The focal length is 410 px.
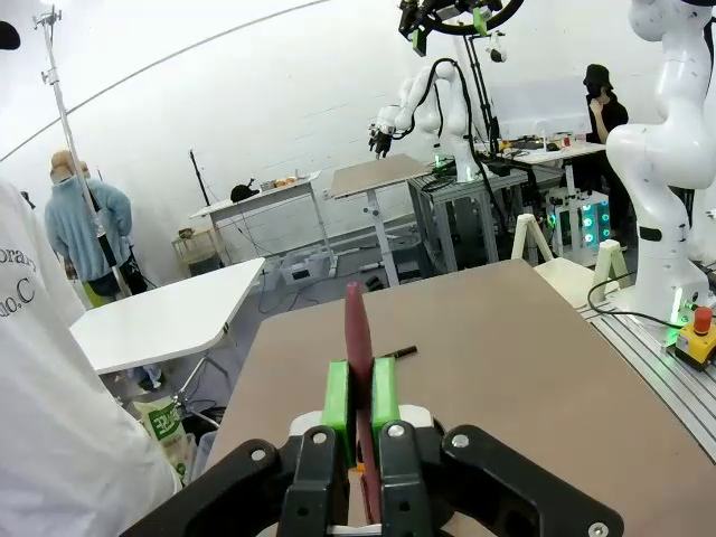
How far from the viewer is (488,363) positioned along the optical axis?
0.568m

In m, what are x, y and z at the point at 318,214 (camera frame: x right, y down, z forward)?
(-0.417, -0.626, 3.840)

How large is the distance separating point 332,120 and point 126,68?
8.028ft

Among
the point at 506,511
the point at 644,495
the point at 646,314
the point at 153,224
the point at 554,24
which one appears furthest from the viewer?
the point at 153,224

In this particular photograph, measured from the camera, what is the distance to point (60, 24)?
124.50 inches

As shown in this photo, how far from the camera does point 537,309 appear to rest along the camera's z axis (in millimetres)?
657

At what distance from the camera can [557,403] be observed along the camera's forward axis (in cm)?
45.1

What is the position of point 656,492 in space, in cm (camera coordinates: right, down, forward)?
(29.2, 21.2, 28.5)

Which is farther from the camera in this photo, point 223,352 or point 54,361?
point 223,352

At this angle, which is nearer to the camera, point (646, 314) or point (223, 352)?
point (646, 314)

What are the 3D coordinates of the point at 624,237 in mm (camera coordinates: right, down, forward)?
(2068, -328, 2714)

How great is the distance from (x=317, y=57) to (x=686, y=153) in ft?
12.692

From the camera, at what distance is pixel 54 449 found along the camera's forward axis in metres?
0.366

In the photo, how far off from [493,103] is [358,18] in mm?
2089

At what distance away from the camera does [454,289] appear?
0.810 m

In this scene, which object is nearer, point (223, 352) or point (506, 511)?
point (506, 511)

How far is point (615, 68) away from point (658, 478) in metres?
4.142

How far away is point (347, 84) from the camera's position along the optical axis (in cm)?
375.9

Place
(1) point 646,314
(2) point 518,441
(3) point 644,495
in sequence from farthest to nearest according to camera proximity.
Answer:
(1) point 646,314 → (2) point 518,441 → (3) point 644,495

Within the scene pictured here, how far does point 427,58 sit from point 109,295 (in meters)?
3.608

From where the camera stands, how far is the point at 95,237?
2.258 meters

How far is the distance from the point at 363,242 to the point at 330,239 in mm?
354

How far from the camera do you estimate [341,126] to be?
3927 millimetres
